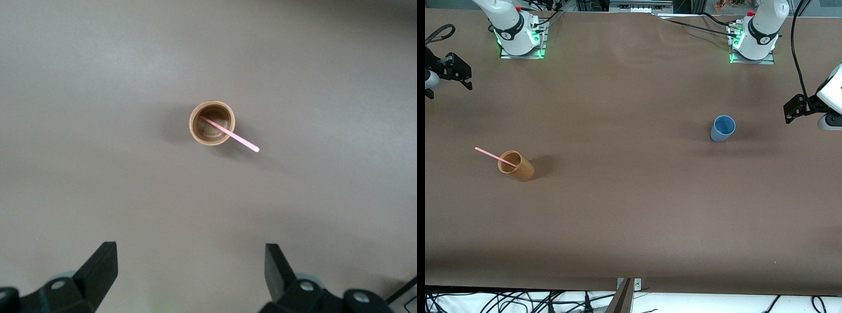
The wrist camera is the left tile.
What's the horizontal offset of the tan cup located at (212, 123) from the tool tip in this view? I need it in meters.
Right by 0.018 meters.
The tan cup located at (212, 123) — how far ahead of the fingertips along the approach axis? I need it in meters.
Approx. 0.370 meters.
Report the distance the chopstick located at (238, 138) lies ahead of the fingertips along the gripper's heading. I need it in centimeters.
Approx. 32.9 centimeters.
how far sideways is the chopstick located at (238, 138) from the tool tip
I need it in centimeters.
Right by 6.8 centimeters.
